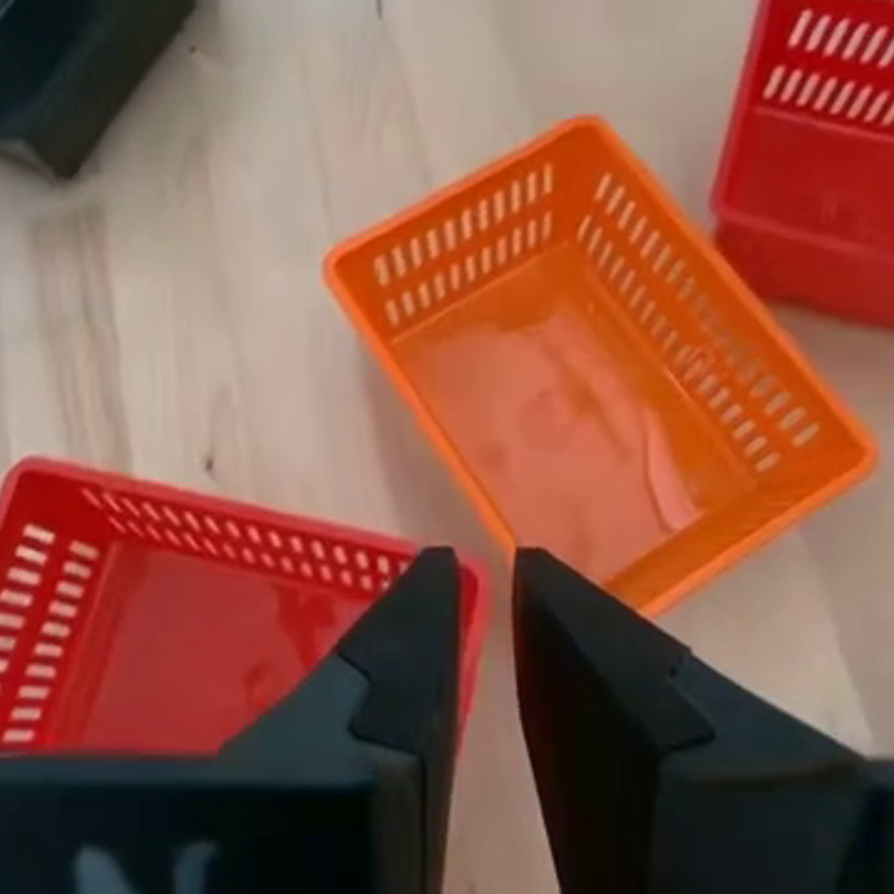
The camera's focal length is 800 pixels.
Left/right direction to push the orange basket at (641,430) to the black basket at (11,70): left.
In image terms, the vertical direction the black basket at (11,70) must move to reach the orange basket at (641,430) is down.
